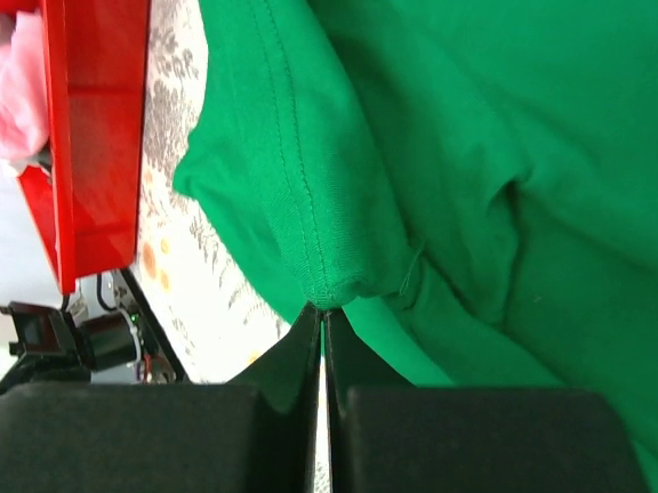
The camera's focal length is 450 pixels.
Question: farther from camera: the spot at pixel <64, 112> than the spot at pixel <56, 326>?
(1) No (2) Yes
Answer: (1) No

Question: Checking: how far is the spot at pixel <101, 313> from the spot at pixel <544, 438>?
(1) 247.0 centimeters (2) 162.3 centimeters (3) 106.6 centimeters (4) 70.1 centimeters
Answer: (4) 70.1 centimeters

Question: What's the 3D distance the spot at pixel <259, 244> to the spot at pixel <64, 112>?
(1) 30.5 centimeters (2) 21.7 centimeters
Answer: (2) 21.7 centimeters

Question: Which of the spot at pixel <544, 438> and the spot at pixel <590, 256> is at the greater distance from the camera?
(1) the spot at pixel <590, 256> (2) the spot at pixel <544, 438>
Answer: (1) the spot at pixel <590, 256>

